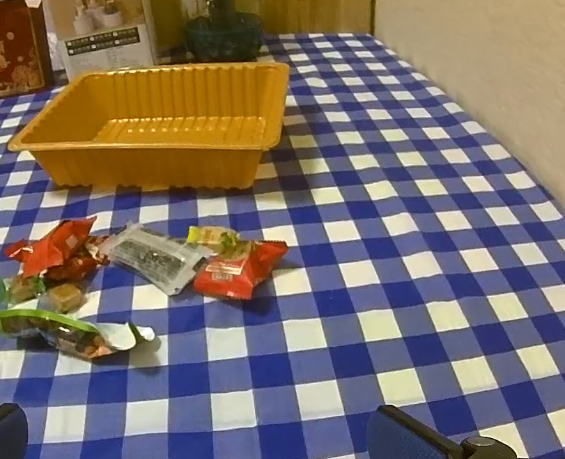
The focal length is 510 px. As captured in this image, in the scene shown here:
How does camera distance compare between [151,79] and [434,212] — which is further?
[151,79]

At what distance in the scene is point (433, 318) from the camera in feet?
1.227

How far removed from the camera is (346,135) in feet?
1.973

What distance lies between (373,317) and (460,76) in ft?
1.441

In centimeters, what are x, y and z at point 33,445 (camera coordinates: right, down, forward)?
(-15.5, 13.6, 28.2)

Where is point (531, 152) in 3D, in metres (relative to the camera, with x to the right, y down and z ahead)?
(0.284, -0.091, 0.540)

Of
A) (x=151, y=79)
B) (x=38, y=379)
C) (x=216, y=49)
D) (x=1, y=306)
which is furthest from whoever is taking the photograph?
(x=216, y=49)

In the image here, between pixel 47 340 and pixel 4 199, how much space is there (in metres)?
0.235

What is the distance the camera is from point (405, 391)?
0.321 m

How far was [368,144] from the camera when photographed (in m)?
0.584

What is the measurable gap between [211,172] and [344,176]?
137 mm

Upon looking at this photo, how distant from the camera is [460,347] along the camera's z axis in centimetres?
35.1

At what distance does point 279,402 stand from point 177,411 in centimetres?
6.5

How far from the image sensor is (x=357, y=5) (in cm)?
89.1

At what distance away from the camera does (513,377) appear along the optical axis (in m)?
0.329

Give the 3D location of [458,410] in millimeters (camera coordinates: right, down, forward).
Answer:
(117, 112, 309)

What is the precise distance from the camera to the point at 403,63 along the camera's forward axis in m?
0.794

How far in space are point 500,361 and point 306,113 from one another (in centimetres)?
41.0

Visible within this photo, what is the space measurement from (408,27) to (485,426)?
0.671 metres

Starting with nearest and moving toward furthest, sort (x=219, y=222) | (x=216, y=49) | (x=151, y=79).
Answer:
(x=219, y=222)
(x=151, y=79)
(x=216, y=49)

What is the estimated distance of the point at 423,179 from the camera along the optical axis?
529 millimetres

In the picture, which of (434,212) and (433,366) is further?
(434,212)

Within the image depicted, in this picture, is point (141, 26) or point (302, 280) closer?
point (302, 280)
